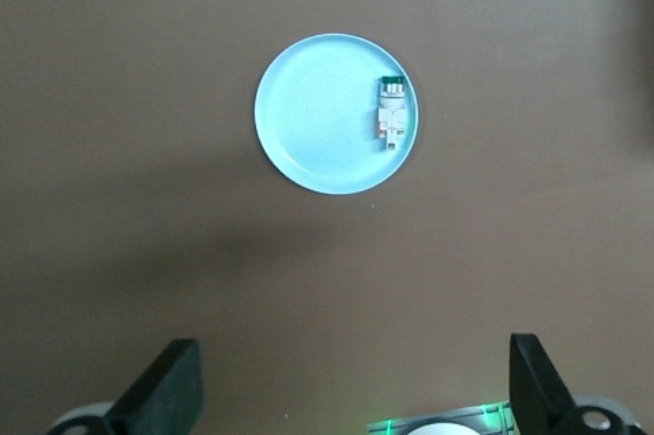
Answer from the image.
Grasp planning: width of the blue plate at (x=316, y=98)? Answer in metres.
0.184
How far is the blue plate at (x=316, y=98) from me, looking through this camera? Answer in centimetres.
59.9
